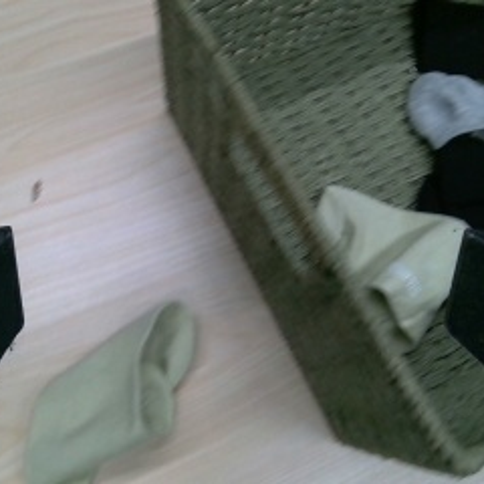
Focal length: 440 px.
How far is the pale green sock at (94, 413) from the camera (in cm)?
24.5
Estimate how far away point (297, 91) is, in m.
0.330
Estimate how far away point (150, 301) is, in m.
0.279
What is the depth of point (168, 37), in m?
0.247
